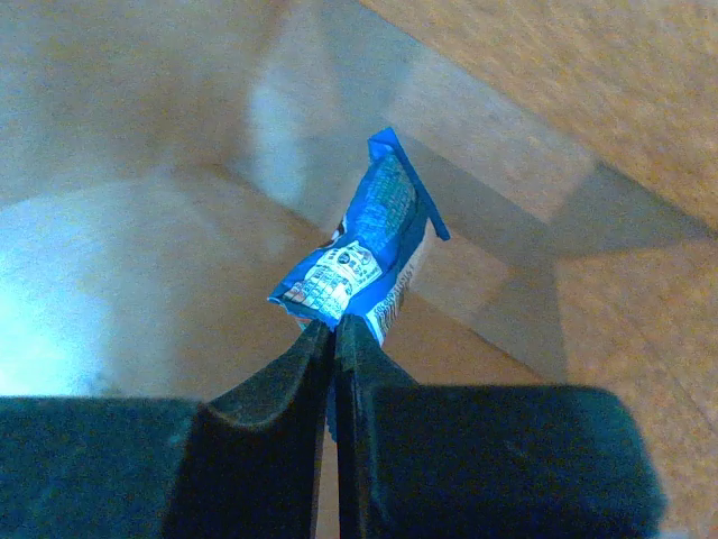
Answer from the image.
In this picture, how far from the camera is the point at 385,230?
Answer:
It's 16.3 cm away.
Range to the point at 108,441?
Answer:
Roughly 3.1 cm.
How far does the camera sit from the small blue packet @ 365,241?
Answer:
Looks like 15.6 cm.
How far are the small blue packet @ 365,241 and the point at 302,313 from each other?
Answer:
I'd say 3.7 cm.
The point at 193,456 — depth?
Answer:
Roughly 3.6 cm from the viewpoint.
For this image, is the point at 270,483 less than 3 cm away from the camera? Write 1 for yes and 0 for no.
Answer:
0
